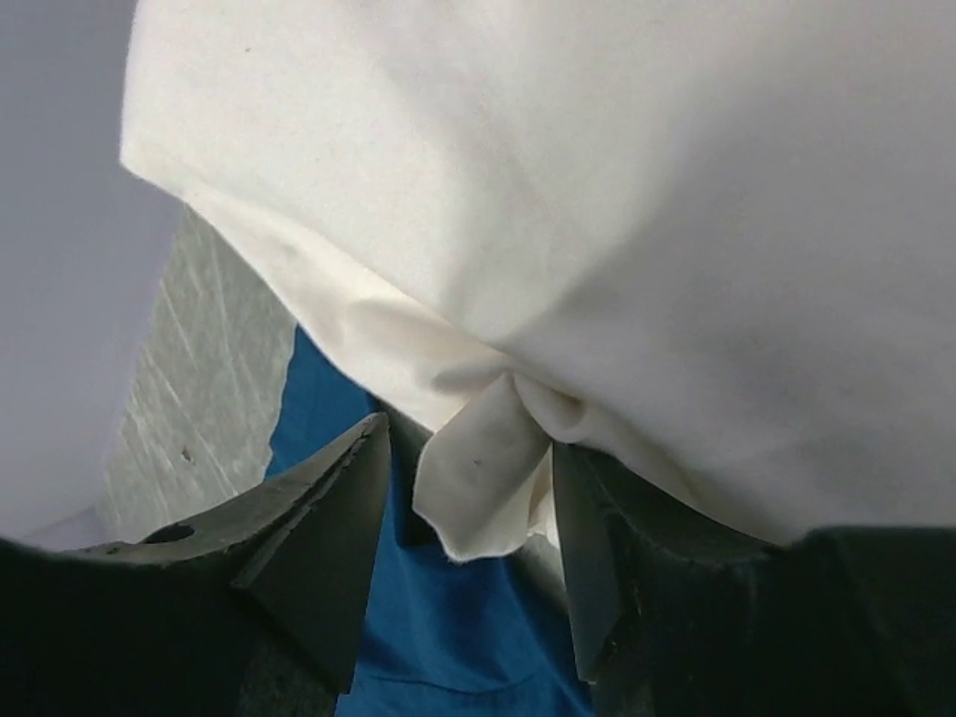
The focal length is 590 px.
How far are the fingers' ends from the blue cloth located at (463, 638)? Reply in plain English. The separation between the fingertips and the blue cloth located at (463, 638) measures 14.7 cm.
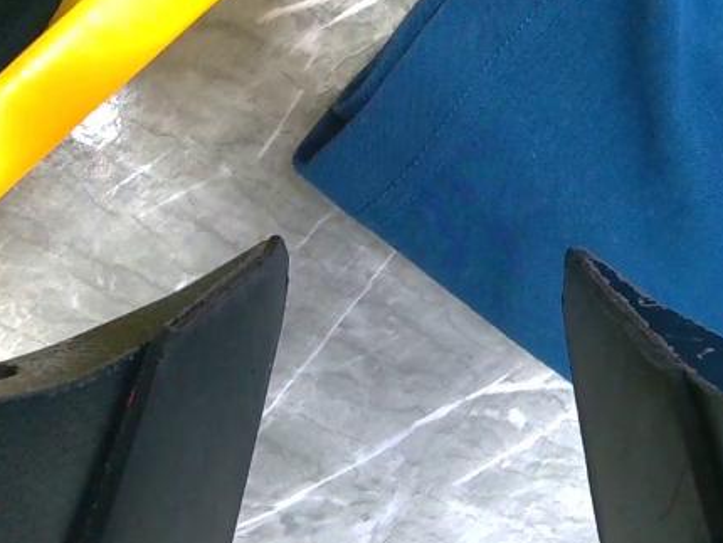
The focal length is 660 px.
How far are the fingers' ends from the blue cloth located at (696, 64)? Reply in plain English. The separation between the fingertips and the blue cloth located at (696, 64) measures 10.3 cm.
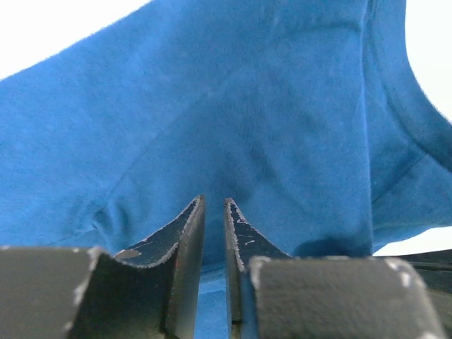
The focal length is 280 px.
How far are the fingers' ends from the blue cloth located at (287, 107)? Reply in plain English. The separation between the fingertips and the blue cloth located at (287, 107) measures 7.6 cm.
